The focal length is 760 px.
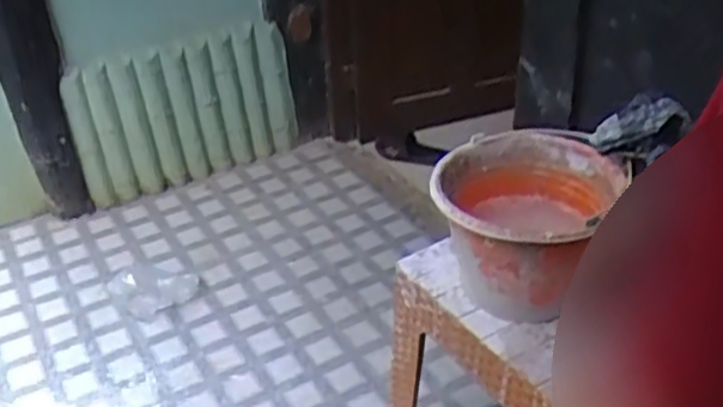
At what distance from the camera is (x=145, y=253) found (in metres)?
2.074

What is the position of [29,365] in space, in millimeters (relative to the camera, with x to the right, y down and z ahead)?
(-732, 357, 1685)

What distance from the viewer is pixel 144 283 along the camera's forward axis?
1.831 m

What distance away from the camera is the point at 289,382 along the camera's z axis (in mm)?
1700

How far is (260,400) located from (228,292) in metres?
0.383

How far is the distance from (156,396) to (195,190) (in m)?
0.857

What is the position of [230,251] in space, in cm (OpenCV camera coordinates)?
(-36.3, 13.4, 211.5)

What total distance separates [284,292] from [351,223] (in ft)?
1.096

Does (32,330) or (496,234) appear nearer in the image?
(496,234)

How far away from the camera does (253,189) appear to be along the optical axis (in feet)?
7.724

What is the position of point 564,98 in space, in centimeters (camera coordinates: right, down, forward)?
(37.4, -19.3, 141.0)

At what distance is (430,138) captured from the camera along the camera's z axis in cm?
257.0

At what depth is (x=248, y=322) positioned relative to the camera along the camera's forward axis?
1.851m

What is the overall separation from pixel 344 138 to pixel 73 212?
87.5 centimetres

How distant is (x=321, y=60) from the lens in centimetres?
211.9

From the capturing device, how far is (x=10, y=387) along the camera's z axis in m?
1.642

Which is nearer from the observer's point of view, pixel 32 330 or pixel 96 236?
pixel 32 330

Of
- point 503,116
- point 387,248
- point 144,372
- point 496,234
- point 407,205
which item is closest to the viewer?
point 496,234

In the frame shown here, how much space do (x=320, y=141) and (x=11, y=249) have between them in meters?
0.956

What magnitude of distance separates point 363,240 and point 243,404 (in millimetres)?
623

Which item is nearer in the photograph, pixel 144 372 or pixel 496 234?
pixel 496 234

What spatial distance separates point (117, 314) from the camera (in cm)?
180.9

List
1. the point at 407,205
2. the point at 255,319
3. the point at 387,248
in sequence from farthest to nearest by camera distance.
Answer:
the point at 407,205
the point at 387,248
the point at 255,319
